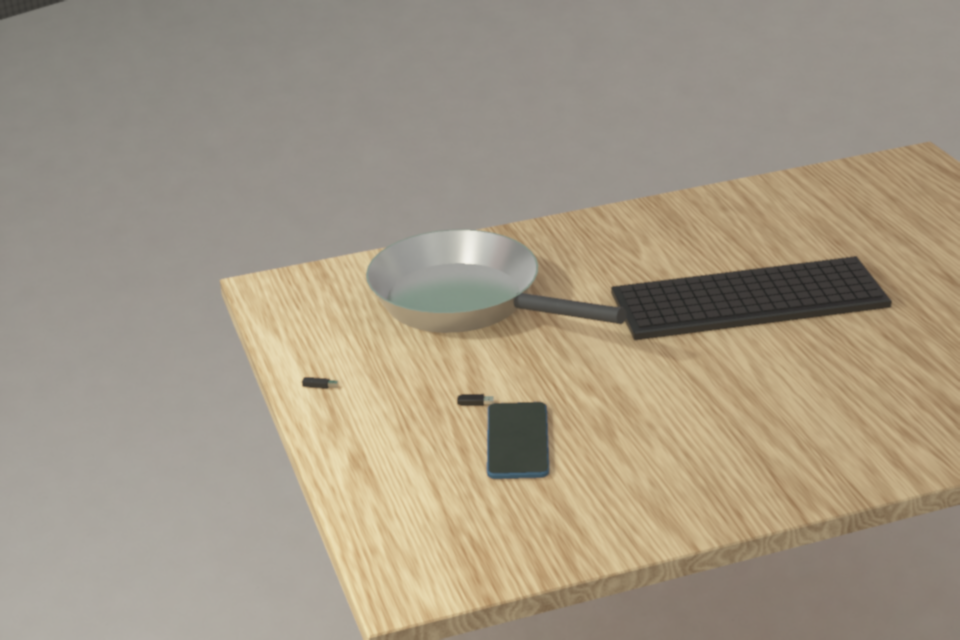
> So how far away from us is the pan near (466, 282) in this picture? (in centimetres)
234 cm.
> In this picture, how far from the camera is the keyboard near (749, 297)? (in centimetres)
224 cm.
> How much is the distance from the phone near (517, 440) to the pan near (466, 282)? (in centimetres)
41 cm.
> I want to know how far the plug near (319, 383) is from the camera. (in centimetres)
212 cm.
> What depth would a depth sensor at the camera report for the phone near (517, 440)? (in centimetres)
199 cm.
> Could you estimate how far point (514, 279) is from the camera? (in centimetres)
234 cm.
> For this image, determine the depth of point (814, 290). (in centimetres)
225 cm.
